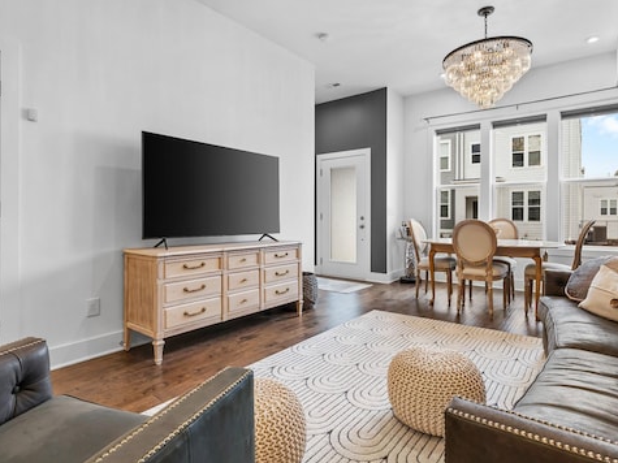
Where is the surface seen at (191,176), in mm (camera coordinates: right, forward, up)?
(-974, 3112, 467)

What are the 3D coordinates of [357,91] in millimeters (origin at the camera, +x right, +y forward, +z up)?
(789, 5798, 2261)

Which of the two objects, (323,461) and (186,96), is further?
(186,96)

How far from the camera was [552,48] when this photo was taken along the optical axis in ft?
13.7

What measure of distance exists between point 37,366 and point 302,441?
0.93 meters

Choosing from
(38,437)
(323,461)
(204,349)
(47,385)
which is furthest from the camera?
(204,349)

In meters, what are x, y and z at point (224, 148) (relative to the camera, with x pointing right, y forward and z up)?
(-0.77, 3.39, 0.76)

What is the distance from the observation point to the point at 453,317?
3.61m

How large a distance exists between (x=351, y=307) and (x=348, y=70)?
3219mm

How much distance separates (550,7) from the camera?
3.32m

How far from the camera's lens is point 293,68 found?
447 cm

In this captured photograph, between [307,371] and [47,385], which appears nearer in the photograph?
[47,385]

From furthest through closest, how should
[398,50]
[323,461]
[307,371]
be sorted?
[398,50]
[307,371]
[323,461]

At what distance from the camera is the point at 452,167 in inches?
222

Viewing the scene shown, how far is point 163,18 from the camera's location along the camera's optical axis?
3.18 m

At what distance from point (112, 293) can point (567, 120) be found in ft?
18.2

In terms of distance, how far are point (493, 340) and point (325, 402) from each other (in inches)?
66.7

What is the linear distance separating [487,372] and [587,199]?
11.6ft

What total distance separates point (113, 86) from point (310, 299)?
272cm

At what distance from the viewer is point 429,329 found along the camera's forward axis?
3236 mm

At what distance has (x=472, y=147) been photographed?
5420 millimetres

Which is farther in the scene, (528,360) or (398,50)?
(398,50)

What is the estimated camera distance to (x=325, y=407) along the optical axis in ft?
6.45
